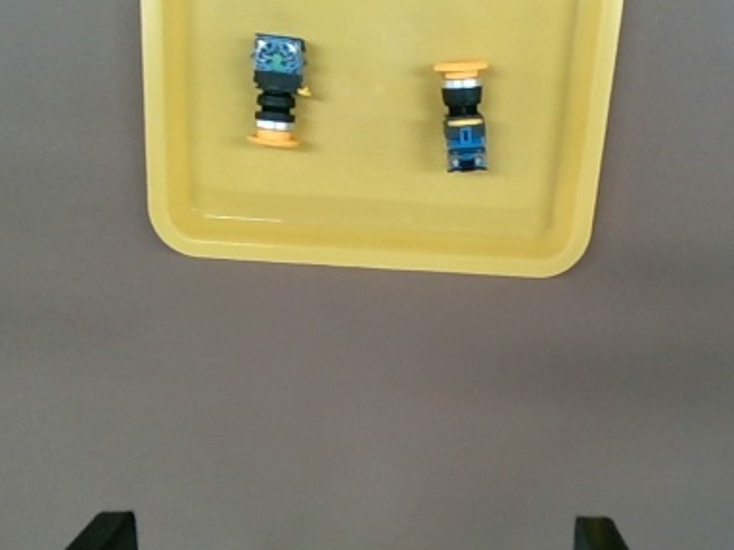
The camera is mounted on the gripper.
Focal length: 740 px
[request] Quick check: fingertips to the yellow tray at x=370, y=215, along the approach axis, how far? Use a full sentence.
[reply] The fingertips would draw even with the yellow tray at x=370, y=215 after a forward move of 16.9 in.
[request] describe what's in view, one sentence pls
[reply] Two small parts that look like push-button switches lie in a shallow tray on a plain surface, with the dark tips of a gripper at the bottom edge.
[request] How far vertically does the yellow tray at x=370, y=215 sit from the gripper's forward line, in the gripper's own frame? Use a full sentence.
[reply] In the tool frame, the yellow tray at x=370, y=215's up/down displacement from the approach line is 2.0 in up.
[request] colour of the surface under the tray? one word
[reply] Grey
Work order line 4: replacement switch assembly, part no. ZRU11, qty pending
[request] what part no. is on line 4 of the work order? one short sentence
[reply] The part number on line 4 is ZRU11.
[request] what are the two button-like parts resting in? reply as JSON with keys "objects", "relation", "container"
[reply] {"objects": "two button-like parts", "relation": "in", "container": "tray"}
